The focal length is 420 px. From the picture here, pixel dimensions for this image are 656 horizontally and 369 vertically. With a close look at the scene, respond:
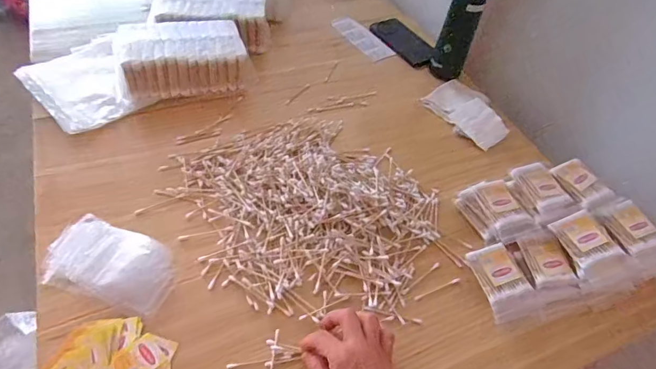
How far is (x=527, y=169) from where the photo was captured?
0.559 metres

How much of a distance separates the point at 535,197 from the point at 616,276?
0.419ft

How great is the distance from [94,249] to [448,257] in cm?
43.6

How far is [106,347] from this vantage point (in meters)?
0.426

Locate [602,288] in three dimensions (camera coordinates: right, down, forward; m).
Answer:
(0.323, 0.123, 0.492)

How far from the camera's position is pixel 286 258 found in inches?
20.37

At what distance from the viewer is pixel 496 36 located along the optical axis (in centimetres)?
77.7

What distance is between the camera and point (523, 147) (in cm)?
67.6

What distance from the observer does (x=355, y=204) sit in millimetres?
561

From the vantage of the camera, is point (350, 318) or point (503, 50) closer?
point (350, 318)

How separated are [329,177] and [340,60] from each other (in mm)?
338

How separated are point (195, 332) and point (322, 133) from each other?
1.162 feet

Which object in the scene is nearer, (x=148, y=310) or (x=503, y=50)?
(x=148, y=310)

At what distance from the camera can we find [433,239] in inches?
22.01

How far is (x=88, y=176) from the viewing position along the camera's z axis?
0.578 metres

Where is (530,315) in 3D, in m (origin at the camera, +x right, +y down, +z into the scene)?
(0.239, 0.155, 0.492)

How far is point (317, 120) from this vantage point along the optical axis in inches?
27.02

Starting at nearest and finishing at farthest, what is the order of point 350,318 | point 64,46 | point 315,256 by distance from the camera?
point 350,318
point 315,256
point 64,46

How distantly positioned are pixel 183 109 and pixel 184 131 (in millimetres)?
58

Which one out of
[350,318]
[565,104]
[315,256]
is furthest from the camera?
[565,104]

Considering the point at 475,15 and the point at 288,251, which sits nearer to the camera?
the point at 288,251

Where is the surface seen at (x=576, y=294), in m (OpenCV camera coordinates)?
(0.296, 0.131, 0.497)

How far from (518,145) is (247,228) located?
448 millimetres
